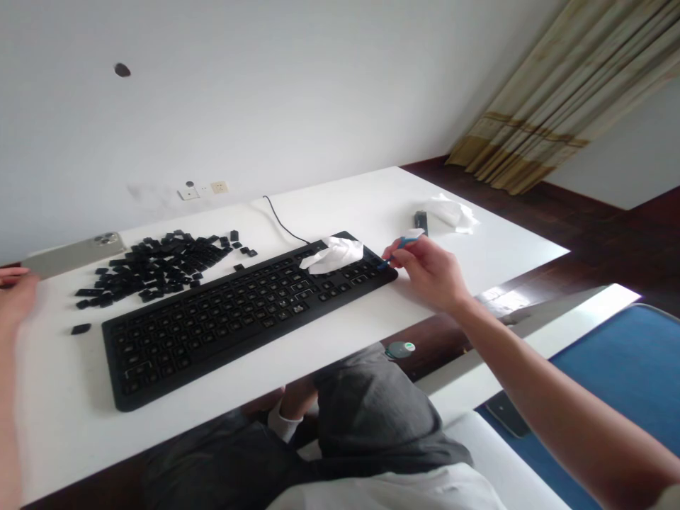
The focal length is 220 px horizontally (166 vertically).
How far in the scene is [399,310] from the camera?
34.8 centimetres

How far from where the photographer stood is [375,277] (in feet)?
1.23

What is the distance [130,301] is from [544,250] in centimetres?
72.7

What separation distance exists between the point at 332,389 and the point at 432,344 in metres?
0.71

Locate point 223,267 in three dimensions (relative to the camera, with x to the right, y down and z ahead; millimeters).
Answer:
(-205, 29, 352)

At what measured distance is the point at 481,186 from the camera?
6.812ft

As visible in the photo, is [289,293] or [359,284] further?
[359,284]

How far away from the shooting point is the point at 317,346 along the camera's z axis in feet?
0.94

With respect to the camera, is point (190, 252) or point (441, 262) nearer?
point (441, 262)

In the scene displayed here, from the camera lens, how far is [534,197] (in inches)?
73.06

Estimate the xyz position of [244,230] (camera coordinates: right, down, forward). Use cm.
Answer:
(-19.5, -6.6, 41.7)

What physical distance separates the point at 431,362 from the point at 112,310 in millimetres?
1088

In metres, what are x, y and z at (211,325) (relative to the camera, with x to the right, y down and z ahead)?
(-0.176, 0.129, 0.272)

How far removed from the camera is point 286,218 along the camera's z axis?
0.45 meters

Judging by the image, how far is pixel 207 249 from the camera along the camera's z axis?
36.5 cm

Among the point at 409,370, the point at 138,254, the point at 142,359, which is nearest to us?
the point at 142,359

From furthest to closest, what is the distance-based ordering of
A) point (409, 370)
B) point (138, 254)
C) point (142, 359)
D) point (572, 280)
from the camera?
point (572, 280) > point (409, 370) > point (138, 254) > point (142, 359)

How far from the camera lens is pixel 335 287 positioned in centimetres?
34.9

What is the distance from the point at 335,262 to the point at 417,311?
15.1 centimetres

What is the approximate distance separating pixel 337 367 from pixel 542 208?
202.1 cm

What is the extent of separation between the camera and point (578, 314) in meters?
0.75

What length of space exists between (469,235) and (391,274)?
22.4 centimetres
